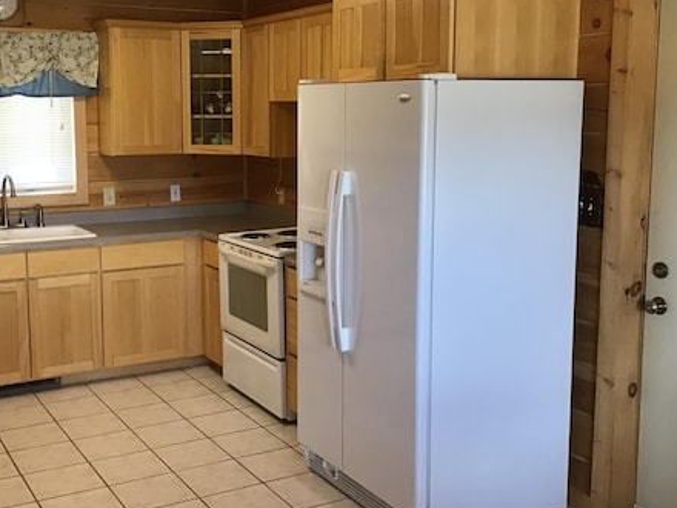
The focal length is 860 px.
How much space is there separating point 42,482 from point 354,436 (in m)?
1.36

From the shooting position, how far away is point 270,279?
4.21 meters

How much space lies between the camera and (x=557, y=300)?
327cm

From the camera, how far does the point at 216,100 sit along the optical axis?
5131 millimetres

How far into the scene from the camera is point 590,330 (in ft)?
11.2

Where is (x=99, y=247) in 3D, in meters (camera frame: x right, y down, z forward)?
(-1.34, -0.04, 4.74)

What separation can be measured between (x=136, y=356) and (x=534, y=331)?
8.48 feet

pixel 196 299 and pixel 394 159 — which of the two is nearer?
pixel 394 159

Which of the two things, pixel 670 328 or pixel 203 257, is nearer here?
pixel 670 328

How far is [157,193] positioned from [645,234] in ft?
10.5

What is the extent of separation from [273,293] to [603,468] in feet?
5.51

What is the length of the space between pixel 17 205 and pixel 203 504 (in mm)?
2431

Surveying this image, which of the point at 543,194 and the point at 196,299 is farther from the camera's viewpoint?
the point at 196,299

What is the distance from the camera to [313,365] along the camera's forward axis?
361 centimetres

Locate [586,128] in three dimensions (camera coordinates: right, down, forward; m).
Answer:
(0.94, -0.48, 3.32)

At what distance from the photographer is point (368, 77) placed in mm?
3433

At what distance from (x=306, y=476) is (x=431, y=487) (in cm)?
80

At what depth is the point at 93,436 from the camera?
13.6 feet

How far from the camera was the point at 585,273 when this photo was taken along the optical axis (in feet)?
11.1

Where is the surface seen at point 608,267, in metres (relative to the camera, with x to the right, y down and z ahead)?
(1.00, 0.05, 3.26)

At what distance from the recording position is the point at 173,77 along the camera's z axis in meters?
5.10
